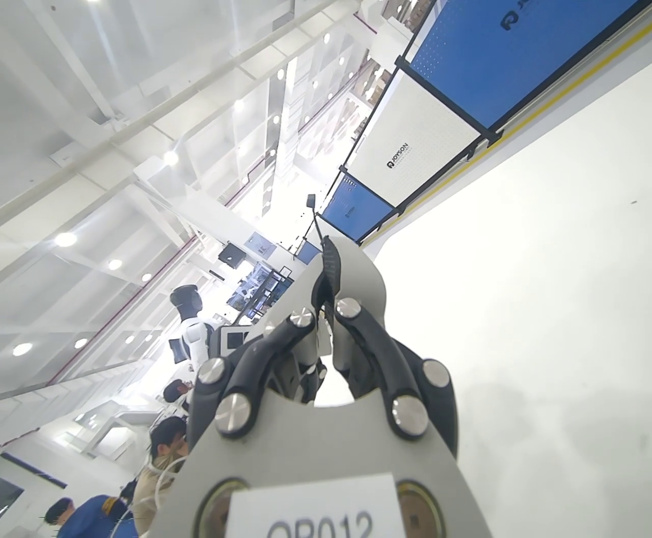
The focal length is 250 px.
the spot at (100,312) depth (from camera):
18 feet
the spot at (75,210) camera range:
11 feet
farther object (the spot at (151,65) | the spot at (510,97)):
the spot at (151,65)
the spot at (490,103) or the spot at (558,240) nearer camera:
the spot at (558,240)
